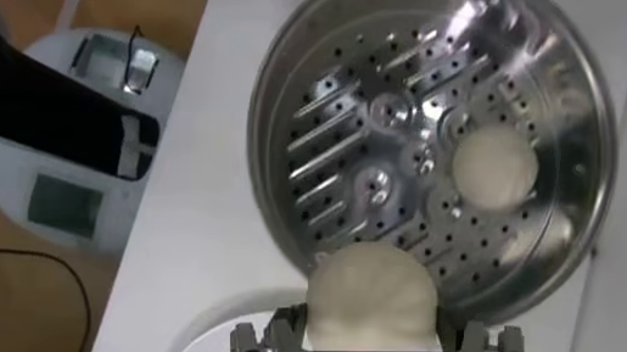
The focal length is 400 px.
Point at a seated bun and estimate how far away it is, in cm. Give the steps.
Position in the image: (491, 168)
Opposite edges: (464, 198), (525, 137)
Span in the image = sqrt((525 - 464)**2 + (198 - 137)**2) = 86 px
Actual span ~ 7.5 cm
Distance from the camera = focal length * actual span / span in the image = 400 * 7.5 / 86 = 34.9 cm
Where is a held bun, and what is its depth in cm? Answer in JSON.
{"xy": [371, 299], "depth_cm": 21.7}
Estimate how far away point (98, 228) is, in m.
1.000
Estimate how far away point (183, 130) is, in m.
0.514
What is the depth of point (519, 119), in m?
0.393
